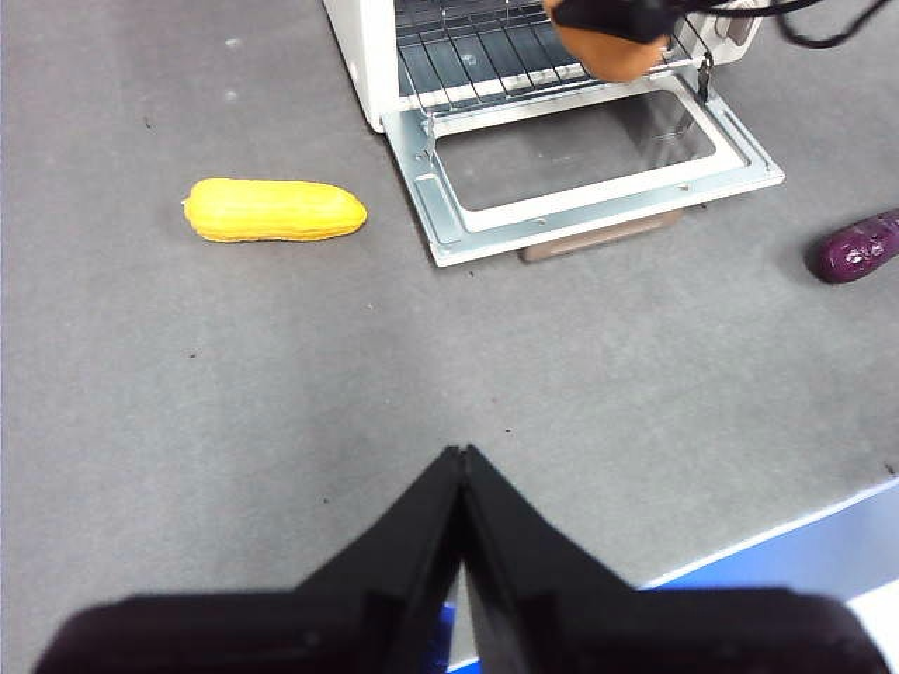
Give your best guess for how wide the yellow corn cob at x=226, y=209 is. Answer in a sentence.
To fit around the yellow corn cob at x=226, y=209, the fingers should spread 4.3 cm.

